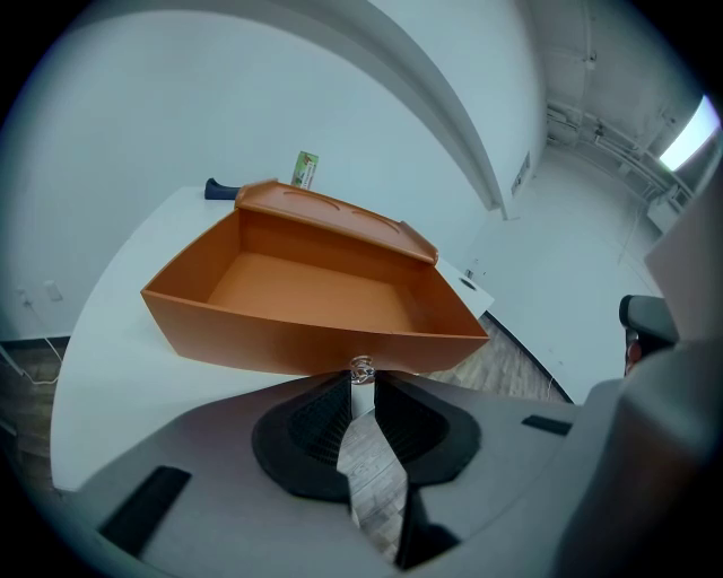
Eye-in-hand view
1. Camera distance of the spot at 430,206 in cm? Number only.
108.2
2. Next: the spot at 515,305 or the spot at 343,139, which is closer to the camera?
spot at 343,139
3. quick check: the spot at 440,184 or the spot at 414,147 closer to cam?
spot at 414,147
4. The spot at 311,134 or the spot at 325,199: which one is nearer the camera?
spot at 325,199
